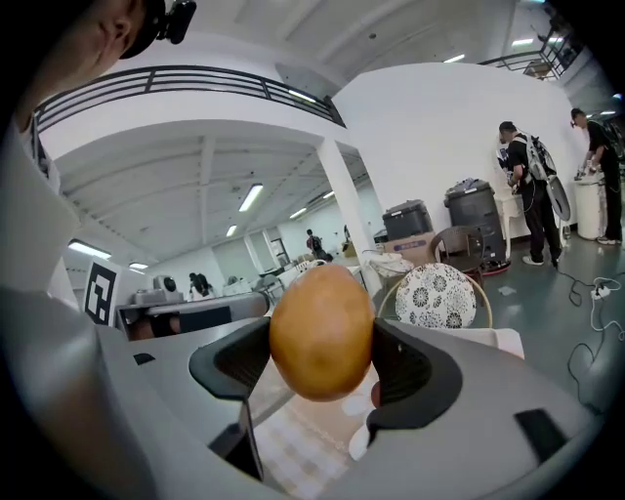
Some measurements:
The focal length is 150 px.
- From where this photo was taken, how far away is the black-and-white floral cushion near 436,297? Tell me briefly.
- 0.59 metres or so.
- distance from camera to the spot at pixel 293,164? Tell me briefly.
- Estimated at 2.65 metres.
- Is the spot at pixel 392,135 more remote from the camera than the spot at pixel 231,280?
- no
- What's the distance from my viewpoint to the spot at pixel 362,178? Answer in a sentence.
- The spot at pixel 362,178 sits about 4.77 metres away.
